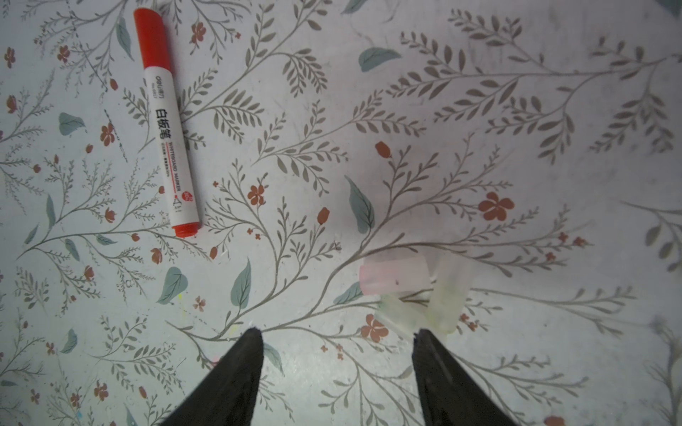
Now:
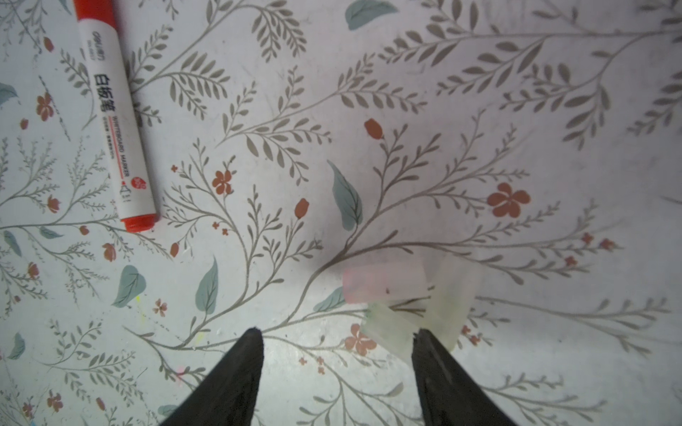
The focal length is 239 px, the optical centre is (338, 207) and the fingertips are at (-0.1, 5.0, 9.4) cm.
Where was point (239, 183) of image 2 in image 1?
[270, 195]
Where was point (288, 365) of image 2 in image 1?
[311, 352]
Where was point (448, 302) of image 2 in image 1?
[449, 293]
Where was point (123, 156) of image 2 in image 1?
[176, 174]
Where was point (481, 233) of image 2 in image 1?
[474, 234]
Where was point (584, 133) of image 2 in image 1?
[554, 151]
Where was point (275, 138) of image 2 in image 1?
[301, 158]
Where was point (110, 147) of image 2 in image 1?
[166, 167]
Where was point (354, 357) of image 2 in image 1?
[368, 343]
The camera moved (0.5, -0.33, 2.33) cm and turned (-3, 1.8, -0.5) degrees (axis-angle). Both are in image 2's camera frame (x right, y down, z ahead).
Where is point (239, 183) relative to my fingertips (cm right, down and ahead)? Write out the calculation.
Match in image 1: (270, 195)
Lens distortion: small
Without the rotation = (270, 195) rotated by (3, -1.8, 0.5) degrees = (262, 182)
Disparity in x = 262 - 239 = 23 px
Pixels from centre = 262 - 338 = -76 px
Depth = (focal length * move right - pixels from centre * move ahead) / disparity = (239 * 0.5 - (-76) * 2.33) / 23 = (119.5 - (-177.08)) / 23 = 296.58 / 23 = 12.9 cm
Right of the camera = (x - centre x) * depth / focal length = (239 - 338) * 12.9 / 239 = -5.3 cm
Down from the camera = (y - centre y) * depth / focal length = (183 - 207) * 12.9 / 239 = -1.3 cm
Offset = (right, down, depth) - fingertips = (-5.3, -1.3, 12.9) - (-0.1, 5.0, 9.4) = (-5.2, -6.3, 3.5) cm
If I closed now, would that point be between the fingertips? no
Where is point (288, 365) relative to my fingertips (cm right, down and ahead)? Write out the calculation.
Match in image 1: (311, 352)
Lens distortion: small
Without the rotation = (311, 352) rotated by (3, -1.8, 0.5) degrees = (303, 336)
Disparity in y = 336 - 365 = -29 px
Pixels from centre = 336 - 207 = 129 px
Depth = (focal length * move down - pixels from centre * move ahead) / disparity = (239 * (-0.33) - 129 * 2.33) / (-29) = (-78.87 - 300.57) / (-29) = -379.44 / (-29) = 13.1 cm
Right of the camera: about -2.8 cm
Down from the camera: about 8.2 cm
Offset = (right, down, depth) - fingertips = (-2.8, 8.2, 13.1) - (-0.1, 5.0, 9.4) = (-2.7, 3.2, 3.7) cm
If I closed now, would that point be between the fingertips? no
